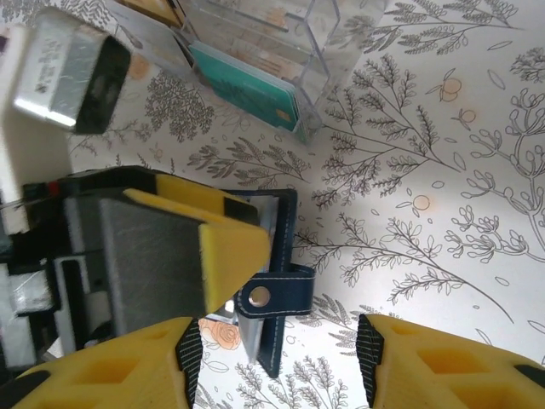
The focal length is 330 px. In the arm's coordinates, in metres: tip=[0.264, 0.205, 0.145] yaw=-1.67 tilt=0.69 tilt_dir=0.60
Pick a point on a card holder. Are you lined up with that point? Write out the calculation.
Card holder: pixel (290, 281)
Where the gripper would land if lowered straight down: (375, 272)
Gap right in the image ~ -0.027 m
Gap up in the image ~ 0.002 m
Image right, in the arm's axes = (cos(yaw), sin(yaw)) = (cos(-1.67), sin(-1.67)) = (-0.099, -0.995)
Image up, in the arm's axes = (-sin(yaw), cos(yaw)) = (0.995, -0.099)
Move = gap right * image right + gap up * image up = -0.027 * (-0.099, -0.995) + 0.002 * (0.995, -0.099) = (0.005, 0.027) m
New position = tip + move = (0.264, 0.205) + (0.005, 0.027) = (0.269, 0.232) m
Distance to move = sqrt(0.005**2 + 0.027**2) = 0.027 m
Lined up (within 0.02 m)? 0.027 >= 0.02, so no
